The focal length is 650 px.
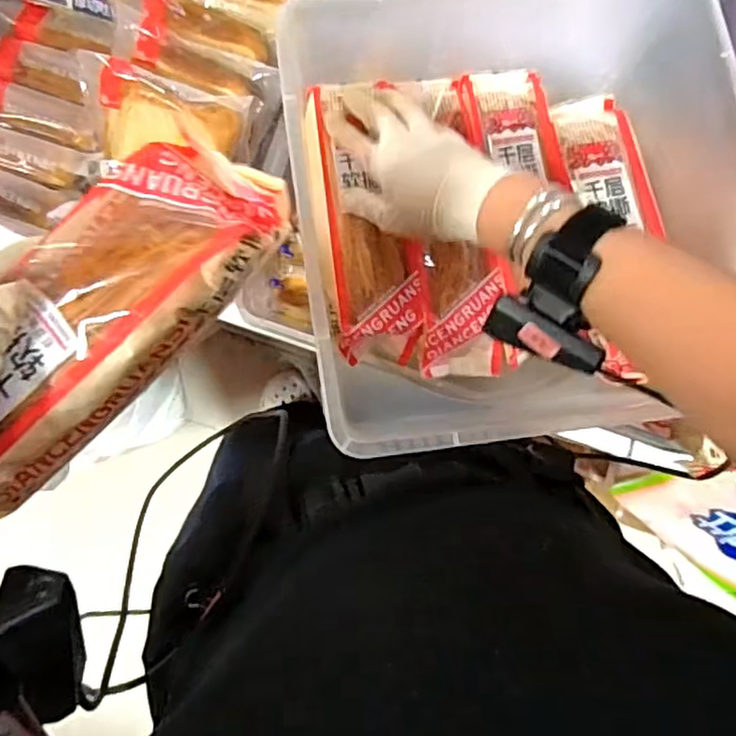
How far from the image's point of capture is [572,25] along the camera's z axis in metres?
0.521

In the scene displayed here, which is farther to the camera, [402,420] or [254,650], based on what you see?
[402,420]

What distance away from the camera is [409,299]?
48.1cm

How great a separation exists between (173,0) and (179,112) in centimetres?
9.3

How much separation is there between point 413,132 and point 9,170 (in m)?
0.351

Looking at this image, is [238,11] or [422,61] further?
[422,61]

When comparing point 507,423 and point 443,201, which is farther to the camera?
point 507,423

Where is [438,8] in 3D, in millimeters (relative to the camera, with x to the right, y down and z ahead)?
(61, -314, 538)

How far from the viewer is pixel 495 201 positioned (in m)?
0.377

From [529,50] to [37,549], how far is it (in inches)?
34.03

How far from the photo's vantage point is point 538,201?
1.209ft

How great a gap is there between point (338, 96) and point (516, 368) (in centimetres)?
25.5

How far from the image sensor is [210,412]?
4.244ft

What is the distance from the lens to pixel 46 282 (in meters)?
0.279

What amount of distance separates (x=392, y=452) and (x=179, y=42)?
35.6 centimetres

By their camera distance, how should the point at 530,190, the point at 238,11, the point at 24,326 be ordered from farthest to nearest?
the point at 238,11, the point at 530,190, the point at 24,326

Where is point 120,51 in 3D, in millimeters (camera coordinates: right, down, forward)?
(-198, -252, 479)

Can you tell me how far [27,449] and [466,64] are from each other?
0.480 meters

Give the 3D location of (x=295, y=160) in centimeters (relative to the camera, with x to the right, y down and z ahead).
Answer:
(-4.6, -13.0, 39.0)

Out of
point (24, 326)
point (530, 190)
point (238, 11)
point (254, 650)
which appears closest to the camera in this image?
point (24, 326)

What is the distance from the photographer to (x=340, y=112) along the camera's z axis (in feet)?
1.563

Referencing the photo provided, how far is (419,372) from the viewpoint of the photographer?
1.693 ft

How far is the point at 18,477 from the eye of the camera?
0.295 m
